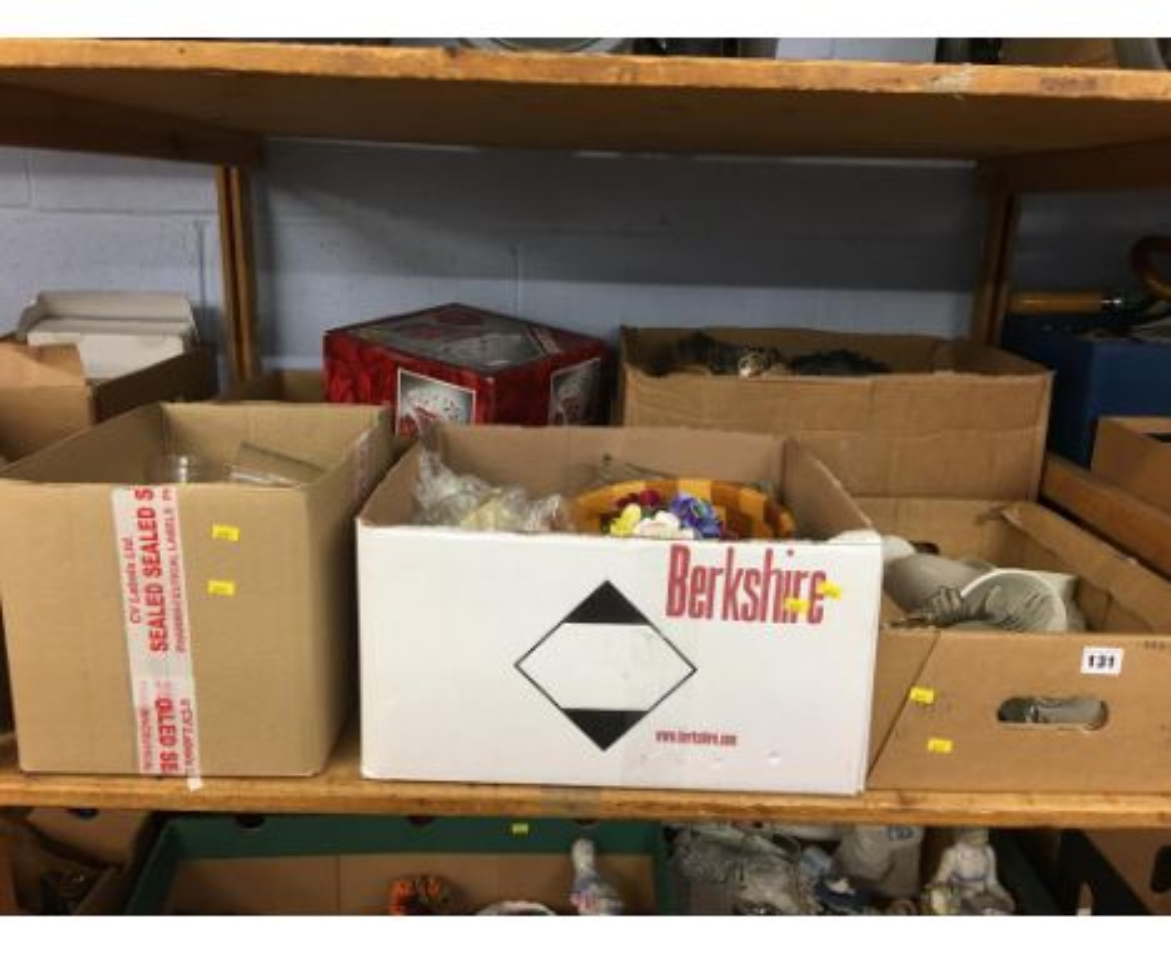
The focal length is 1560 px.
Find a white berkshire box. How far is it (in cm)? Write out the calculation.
Location: (619, 631)
Endpoints: (364, 626), (874, 636)
Size in the image = sqrt((874 - 364)^2 + (636 - 626)^2) = 510 px
True size: about 39.0 cm
Distance = focal length * true size / size in the image = 1560 * 39.0 / 510 = 119.3 cm
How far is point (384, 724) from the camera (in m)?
1.209
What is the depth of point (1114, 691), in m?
1.220
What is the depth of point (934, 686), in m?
1.222
